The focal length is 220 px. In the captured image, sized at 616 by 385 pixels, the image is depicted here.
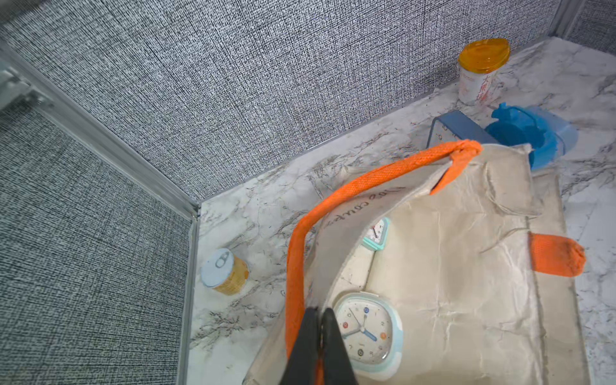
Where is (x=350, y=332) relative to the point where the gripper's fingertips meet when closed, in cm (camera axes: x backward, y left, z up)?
(-19.3, -4.8, -12.0)

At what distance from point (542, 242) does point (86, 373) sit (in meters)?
0.698

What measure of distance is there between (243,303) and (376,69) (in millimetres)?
608

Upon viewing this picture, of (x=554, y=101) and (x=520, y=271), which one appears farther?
(x=554, y=101)

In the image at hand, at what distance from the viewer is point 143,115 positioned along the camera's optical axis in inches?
18.84

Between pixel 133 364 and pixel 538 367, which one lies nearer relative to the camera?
pixel 538 367

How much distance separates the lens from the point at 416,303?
0.309 meters

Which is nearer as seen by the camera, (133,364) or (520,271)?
(520,271)

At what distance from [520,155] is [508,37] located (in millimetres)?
512

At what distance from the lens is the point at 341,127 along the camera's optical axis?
2.110 feet

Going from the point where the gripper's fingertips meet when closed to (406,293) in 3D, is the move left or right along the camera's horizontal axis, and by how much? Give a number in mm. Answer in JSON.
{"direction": "right", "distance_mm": 134}

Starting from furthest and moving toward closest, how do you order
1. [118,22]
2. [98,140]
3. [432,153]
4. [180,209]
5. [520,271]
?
[180,209] → [98,140] → [118,22] → [520,271] → [432,153]

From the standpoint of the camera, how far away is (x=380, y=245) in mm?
318

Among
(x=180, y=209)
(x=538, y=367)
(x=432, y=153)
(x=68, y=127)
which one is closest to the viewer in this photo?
(x=432, y=153)

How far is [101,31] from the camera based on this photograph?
37.6 cm

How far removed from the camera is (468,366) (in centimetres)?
26.3

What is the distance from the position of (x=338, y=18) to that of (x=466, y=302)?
54.7cm

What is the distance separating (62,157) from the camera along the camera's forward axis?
403 mm

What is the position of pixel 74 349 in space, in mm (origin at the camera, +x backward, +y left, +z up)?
(-323, 362, -215)

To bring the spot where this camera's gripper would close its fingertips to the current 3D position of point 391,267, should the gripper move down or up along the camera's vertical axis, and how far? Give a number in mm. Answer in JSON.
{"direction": "down", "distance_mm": 49}

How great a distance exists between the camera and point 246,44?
44.8 centimetres

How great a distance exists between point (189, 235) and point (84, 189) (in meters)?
0.260

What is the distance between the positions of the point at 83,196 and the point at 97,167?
79mm

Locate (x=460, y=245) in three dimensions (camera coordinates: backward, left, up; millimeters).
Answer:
(-322, -218, -68)

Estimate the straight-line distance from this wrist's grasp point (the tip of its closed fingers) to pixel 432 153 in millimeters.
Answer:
122

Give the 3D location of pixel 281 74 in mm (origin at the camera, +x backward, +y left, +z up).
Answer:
(-505, 77, 269)

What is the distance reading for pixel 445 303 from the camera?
0.991ft
